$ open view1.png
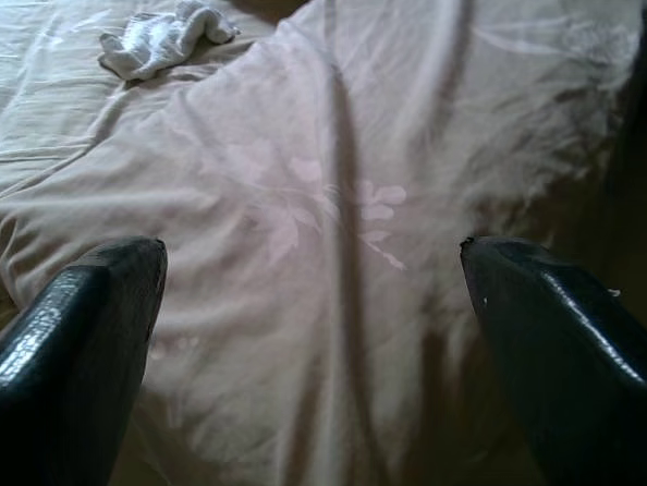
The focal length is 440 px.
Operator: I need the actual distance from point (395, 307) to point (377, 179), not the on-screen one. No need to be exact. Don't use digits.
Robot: nine centimetres
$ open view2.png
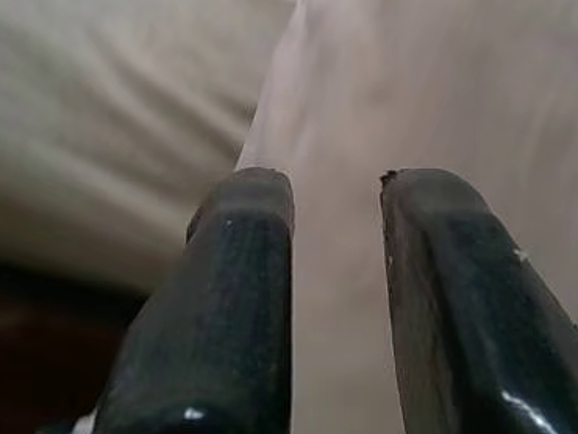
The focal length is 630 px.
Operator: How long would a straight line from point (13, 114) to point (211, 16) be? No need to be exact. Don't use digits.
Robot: nine centimetres
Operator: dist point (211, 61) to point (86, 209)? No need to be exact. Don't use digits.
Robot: eight centimetres
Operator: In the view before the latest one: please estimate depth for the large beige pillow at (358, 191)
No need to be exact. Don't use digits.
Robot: twenty-eight centimetres
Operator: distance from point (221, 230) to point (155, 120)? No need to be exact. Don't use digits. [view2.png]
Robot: nineteen centimetres
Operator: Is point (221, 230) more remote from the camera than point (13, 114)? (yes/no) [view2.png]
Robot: no
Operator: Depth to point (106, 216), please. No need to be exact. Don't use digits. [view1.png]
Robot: twenty-nine centimetres
